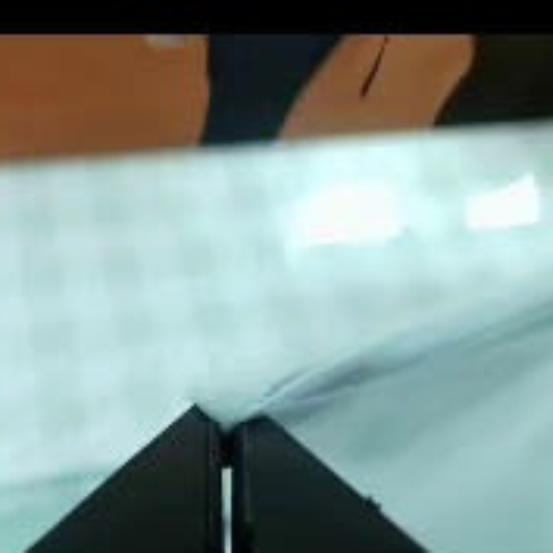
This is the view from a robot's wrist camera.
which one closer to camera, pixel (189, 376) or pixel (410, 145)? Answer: pixel (189, 376)
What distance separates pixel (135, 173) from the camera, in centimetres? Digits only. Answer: 83.9
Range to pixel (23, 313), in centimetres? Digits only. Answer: 70.7
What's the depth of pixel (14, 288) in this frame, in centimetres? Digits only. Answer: 72.1
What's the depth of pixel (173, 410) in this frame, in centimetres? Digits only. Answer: 66.8
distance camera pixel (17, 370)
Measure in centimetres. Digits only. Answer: 66.9
